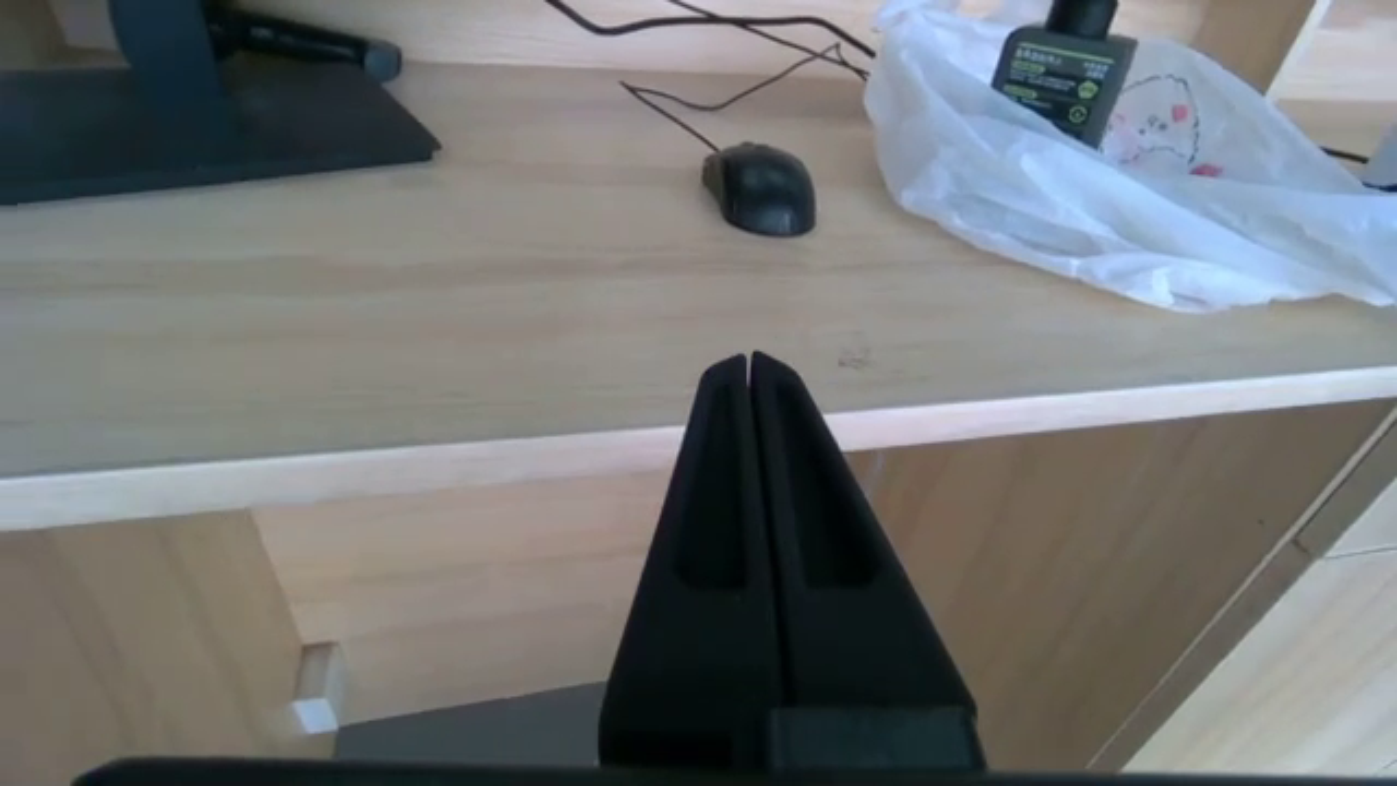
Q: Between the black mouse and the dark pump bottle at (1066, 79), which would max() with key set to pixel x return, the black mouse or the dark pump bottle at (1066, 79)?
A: the dark pump bottle
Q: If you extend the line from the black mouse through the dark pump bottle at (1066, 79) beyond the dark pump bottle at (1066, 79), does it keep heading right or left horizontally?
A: right
